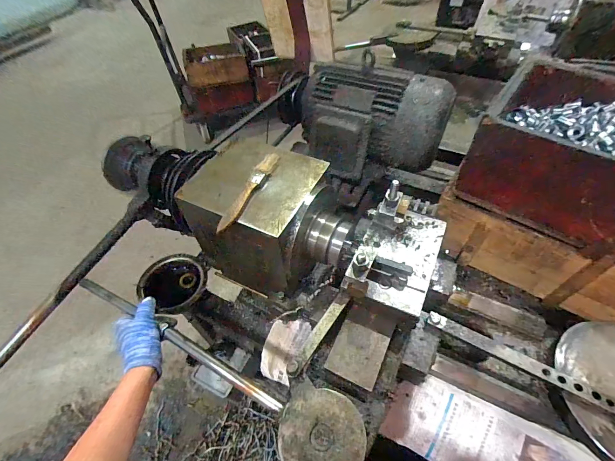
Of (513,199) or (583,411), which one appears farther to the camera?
(513,199)

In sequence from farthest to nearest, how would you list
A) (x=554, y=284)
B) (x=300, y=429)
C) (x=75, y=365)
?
(x=75, y=365)
(x=554, y=284)
(x=300, y=429)

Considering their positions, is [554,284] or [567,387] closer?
[567,387]

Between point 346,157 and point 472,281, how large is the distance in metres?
0.376

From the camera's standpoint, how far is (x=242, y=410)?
1125 millimetres

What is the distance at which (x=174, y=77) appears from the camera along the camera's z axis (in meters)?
2.067

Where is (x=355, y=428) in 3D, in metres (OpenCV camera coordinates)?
(0.055, 0.229, 0.362)

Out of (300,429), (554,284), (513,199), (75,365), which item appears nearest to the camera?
(300,429)

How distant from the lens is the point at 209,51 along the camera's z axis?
6.839ft

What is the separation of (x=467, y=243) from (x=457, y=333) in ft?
0.851

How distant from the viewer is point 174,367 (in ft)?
4.183

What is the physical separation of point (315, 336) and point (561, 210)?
1.398ft

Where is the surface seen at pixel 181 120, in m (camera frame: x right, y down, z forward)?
(-1.017, -0.886, 2.513)

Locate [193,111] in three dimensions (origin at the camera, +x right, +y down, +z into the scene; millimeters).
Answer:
(-811, -851, 2227)

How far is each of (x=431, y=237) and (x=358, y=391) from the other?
0.250 meters

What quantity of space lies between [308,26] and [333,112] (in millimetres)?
371

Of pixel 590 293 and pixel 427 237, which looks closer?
pixel 427 237

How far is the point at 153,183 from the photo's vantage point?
0.536m

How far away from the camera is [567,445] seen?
0.451 m

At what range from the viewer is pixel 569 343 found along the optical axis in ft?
1.444

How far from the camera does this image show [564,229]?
1.633 feet

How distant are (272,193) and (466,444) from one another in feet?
1.547

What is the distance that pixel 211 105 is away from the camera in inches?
88.70
